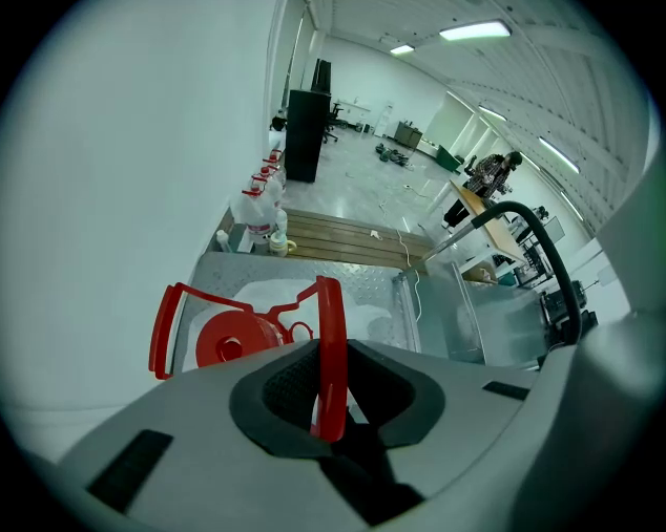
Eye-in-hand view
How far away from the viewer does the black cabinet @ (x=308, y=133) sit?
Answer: Maybe 139.1 cm.
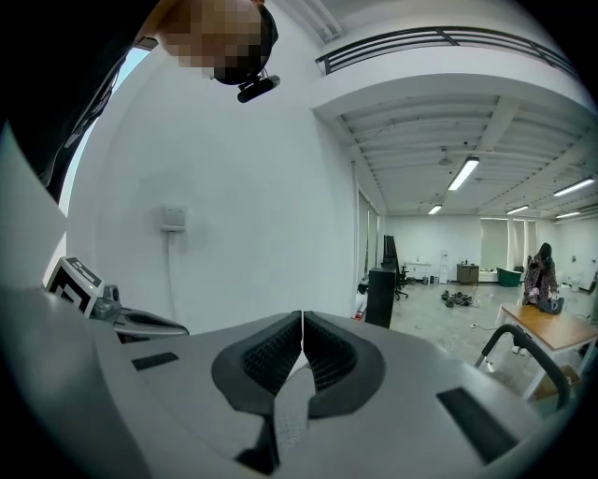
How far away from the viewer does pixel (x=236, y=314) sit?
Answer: Maybe 56.5 cm.
